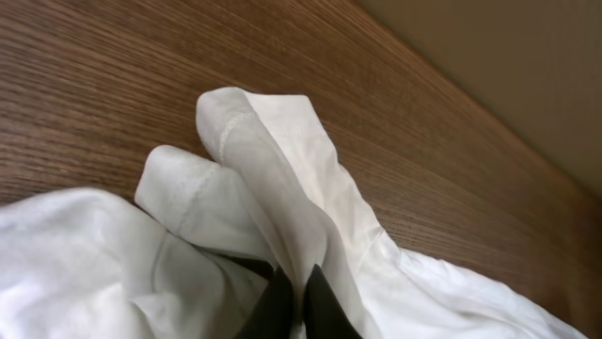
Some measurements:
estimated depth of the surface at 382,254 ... 17 centimetres.
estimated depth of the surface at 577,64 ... 24 centimetres.
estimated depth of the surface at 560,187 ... 42 centimetres.
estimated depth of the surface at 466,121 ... 28 centimetres.
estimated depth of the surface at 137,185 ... 12 centimetres.
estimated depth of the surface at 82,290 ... 10 centimetres.
